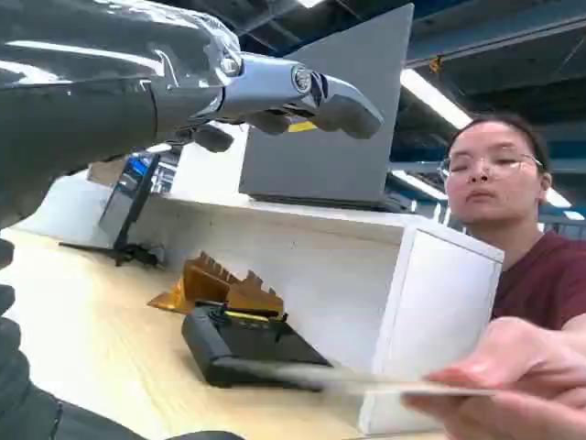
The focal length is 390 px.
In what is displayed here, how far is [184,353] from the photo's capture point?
1.707 feet

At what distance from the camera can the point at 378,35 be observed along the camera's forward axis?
0.55 m

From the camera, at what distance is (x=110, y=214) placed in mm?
1325

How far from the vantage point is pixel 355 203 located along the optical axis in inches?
21.63

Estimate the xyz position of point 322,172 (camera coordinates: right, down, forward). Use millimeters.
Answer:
(45, -73, 610)

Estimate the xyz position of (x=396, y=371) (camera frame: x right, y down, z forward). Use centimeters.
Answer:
(11.6, 17.0, 44.0)

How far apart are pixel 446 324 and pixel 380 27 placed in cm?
40.3

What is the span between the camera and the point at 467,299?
1.651ft

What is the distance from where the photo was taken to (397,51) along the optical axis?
0.52m

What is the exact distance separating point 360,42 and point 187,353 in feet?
1.65

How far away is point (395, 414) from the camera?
1.463 feet

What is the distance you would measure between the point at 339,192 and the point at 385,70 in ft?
0.58

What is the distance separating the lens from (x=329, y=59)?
0.63m
